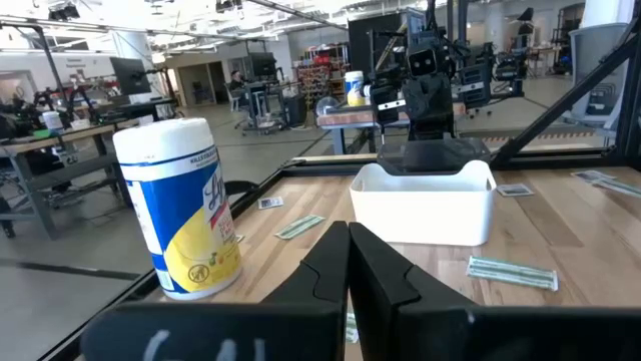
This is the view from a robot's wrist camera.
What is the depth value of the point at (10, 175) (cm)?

It's 289.4cm away.

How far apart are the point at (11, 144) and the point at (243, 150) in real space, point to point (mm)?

About 2295mm.

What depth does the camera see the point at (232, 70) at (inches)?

Depth: 197.9in.

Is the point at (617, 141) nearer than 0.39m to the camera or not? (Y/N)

N

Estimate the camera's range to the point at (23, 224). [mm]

I'd say 3194mm.

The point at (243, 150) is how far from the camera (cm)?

Approximately 405.4cm.

